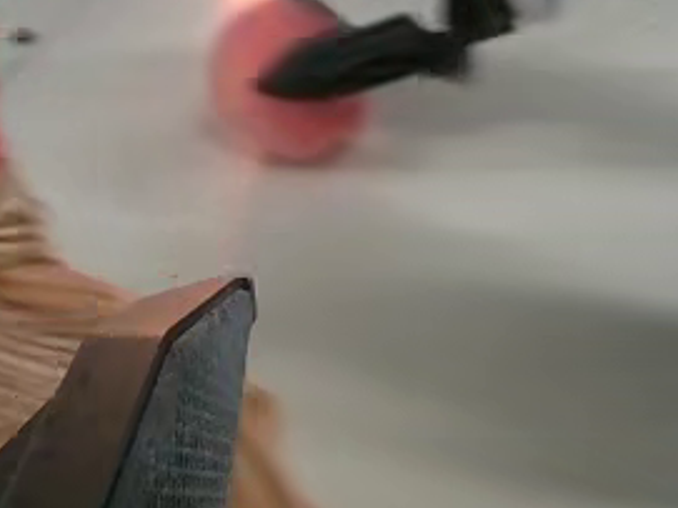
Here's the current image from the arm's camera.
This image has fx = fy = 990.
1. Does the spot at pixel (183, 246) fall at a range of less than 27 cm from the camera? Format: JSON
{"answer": false}
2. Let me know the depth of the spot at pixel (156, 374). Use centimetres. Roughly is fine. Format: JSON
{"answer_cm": 8}
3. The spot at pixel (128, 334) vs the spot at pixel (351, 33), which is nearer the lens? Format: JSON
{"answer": "spot at pixel (128, 334)"}
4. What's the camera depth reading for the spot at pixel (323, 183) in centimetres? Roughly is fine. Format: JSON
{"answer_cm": 41}
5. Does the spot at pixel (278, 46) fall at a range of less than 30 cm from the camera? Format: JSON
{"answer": false}
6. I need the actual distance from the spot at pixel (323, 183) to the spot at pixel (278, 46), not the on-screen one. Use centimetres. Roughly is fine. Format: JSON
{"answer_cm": 6}
